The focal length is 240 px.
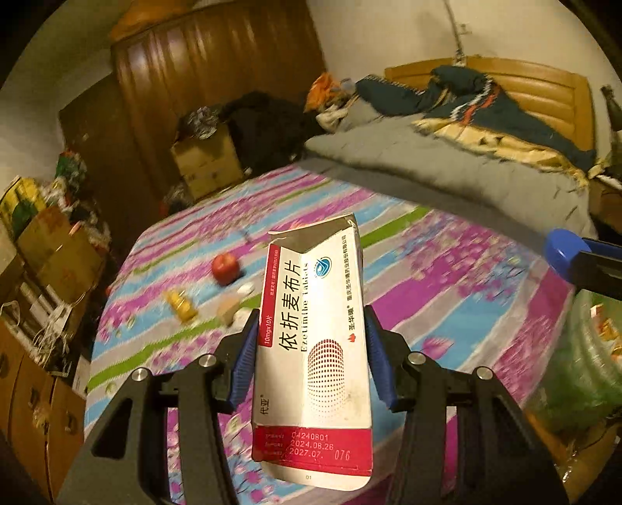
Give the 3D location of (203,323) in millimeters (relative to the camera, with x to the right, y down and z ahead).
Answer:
(-229, 138, 445)

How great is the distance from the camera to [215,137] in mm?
1443

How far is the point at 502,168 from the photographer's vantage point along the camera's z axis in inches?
20.60

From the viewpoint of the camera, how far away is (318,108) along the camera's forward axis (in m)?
1.627

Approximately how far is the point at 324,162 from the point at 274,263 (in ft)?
4.147

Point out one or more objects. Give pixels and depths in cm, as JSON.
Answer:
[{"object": "medicine box", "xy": [313, 350], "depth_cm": 9.9}]

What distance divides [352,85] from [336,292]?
2276 millimetres

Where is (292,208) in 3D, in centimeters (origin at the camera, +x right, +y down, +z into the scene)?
(-7.5, -16.9, 82.0)

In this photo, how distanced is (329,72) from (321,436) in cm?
274.2

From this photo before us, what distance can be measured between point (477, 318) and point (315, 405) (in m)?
0.346

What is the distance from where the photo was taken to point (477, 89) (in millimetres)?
746

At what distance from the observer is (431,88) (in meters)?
0.982

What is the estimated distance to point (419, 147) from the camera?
0.796 m

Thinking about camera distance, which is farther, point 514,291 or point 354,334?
point 514,291

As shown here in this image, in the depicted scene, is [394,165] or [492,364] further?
[394,165]

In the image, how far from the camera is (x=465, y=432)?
0.046m

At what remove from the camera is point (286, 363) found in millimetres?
95

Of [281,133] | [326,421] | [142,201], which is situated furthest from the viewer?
[142,201]
